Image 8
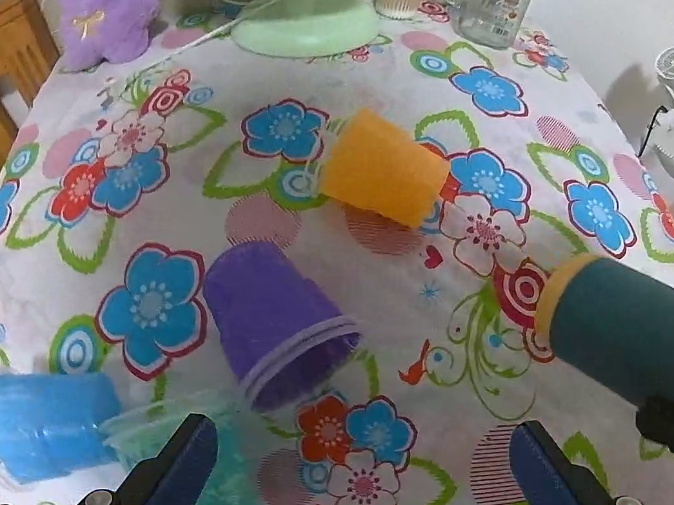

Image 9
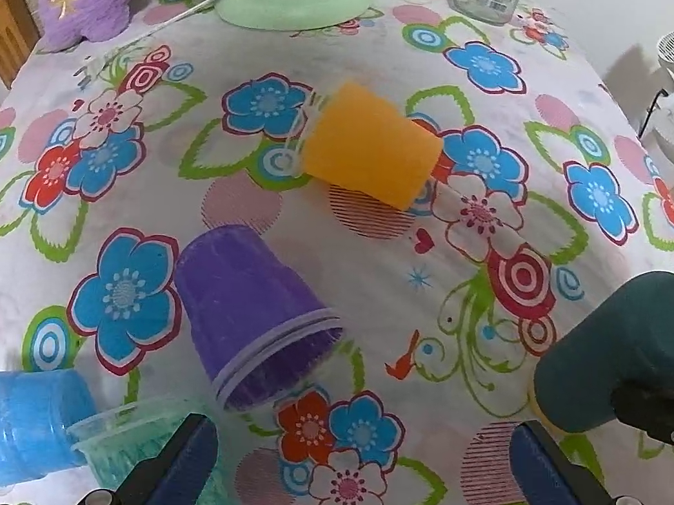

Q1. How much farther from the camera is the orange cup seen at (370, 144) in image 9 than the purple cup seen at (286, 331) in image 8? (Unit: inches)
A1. 1.4 inches.

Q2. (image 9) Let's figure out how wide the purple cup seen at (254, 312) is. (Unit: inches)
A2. About 2.3 inches.

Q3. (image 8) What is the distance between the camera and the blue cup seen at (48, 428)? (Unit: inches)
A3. About 5.8 inches.

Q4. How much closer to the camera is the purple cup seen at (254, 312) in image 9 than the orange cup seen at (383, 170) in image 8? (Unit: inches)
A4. 2.9 inches.

